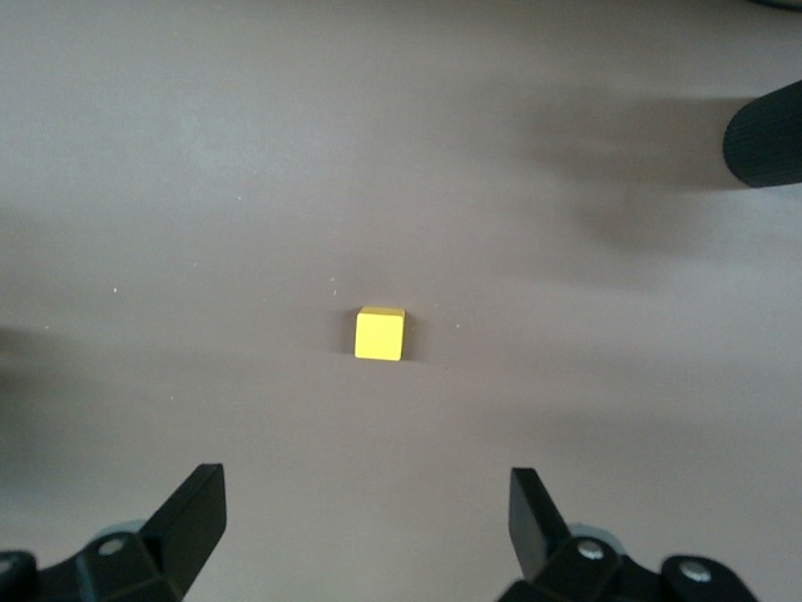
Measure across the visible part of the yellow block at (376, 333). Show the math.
Physical size ≈ 5.0 cm
Edges: (356, 332), (402, 335)
Size in the image = √((402 - 356)² + (335 - 332)²) = 46 px
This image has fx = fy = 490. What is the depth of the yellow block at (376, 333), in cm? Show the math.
Depth = focal length · physical size / size in the image = 490 · 5.0 / 46 = 53.3 cm
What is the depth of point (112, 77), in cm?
54.8
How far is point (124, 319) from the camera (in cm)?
59.3
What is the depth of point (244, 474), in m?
0.618
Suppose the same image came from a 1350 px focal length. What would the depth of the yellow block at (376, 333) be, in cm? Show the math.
Depth = focal length · physical size / size in the image = 1350 · 5.0 / 46 = 146.7 cm
